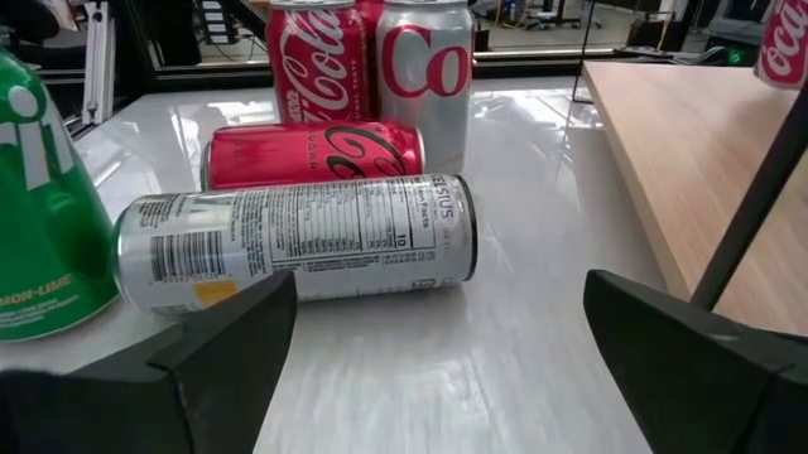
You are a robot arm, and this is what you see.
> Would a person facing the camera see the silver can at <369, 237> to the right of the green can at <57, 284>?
no
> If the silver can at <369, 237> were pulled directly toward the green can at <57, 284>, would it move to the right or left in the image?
left
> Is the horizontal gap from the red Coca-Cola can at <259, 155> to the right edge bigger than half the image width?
yes
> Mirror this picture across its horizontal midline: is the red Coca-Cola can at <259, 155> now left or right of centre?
left
